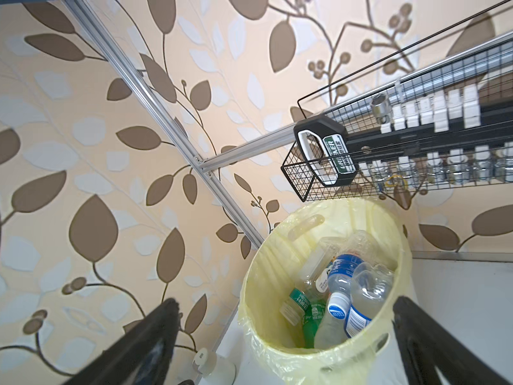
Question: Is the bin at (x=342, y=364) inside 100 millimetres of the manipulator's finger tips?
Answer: no

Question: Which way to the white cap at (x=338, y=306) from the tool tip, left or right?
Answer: right

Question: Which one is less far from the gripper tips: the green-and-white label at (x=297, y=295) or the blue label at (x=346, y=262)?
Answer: blue label

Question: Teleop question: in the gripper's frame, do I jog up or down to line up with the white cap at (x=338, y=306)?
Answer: down

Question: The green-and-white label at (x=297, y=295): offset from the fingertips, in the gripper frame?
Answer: right by 25 millimetres / down by 297 millimetres / forward by 245 millimetres

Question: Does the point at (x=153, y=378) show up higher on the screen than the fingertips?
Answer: no

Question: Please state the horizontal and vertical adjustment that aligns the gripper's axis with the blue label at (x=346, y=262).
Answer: right by 103 millimetres / down by 177 millimetres

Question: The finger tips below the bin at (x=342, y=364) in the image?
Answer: no

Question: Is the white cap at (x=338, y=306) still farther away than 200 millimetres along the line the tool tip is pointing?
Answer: no

